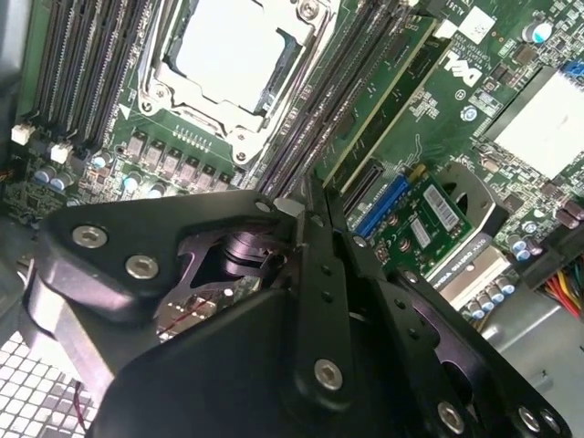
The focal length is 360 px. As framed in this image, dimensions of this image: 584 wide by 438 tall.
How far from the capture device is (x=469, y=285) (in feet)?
0.76

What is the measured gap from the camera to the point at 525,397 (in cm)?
8.8

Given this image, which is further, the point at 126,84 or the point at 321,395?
the point at 126,84

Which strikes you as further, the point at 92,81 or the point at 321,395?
the point at 92,81

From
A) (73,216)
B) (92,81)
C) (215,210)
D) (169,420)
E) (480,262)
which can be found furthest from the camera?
(480,262)

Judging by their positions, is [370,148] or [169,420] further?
[370,148]

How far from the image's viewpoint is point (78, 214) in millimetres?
77

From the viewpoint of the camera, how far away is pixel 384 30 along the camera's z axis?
16.8cm

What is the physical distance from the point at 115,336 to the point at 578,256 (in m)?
0.24

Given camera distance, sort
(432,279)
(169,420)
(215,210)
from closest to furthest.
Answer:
(169,420) < (215,210) < (432,279)

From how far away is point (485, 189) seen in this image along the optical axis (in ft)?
0.49

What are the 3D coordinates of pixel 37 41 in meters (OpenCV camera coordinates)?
(-0.124, -0.086, 0.175)

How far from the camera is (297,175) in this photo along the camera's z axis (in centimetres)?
20.9

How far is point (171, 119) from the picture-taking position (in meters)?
0.20

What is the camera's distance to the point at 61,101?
0.19m

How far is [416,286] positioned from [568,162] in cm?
13.7

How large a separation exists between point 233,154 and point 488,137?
5.49 inches

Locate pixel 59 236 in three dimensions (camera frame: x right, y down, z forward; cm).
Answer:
(-4.5, 0.4, 7.0)

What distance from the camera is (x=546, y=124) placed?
0.18 meters

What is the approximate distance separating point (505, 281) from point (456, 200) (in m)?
0.12

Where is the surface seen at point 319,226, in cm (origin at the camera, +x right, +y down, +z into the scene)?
(1.1, 0.4, 13.5)

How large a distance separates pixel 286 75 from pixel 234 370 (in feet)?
0.49

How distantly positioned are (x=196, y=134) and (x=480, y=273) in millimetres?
192
